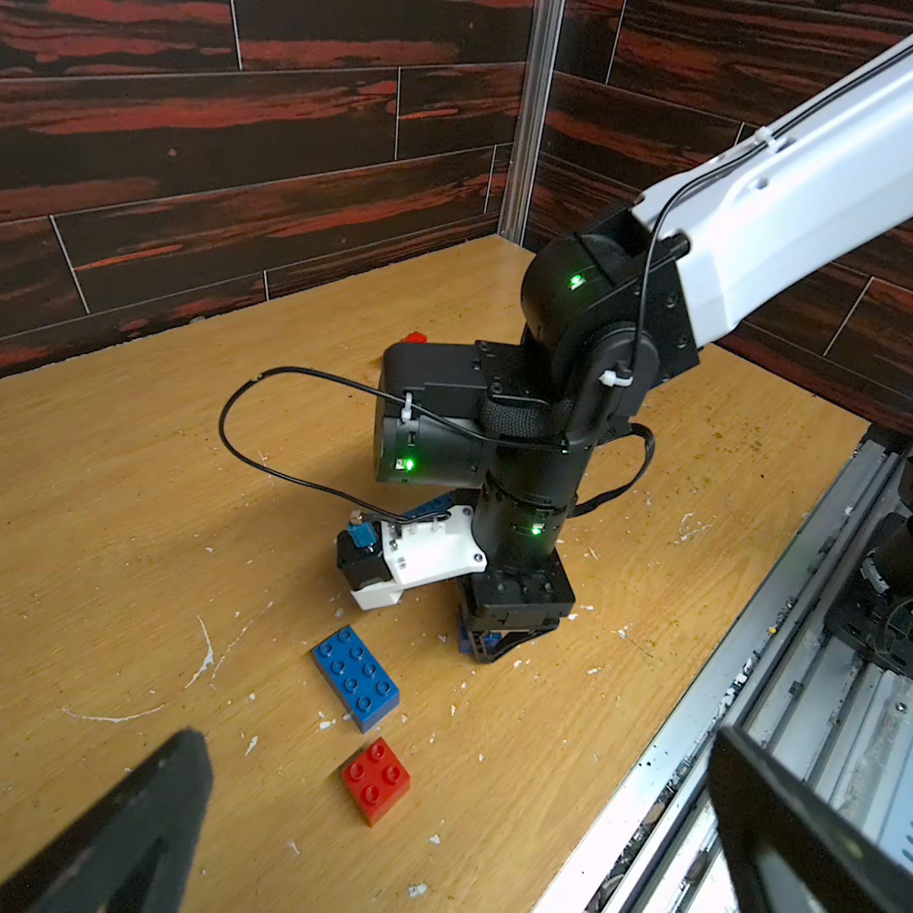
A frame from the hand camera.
Measured along the approach axis, the fingertips are short of the red plastic base brick seen at x=376, y=777 by 13.9 cm.
In the photo, the red plastic base brick seen at x=376, y=777 is found to the left of the gripper.
For the fingers to line up with the wider blue studded brick seen at x=365, y=689, the hand should shift 5.7 cm to the left.
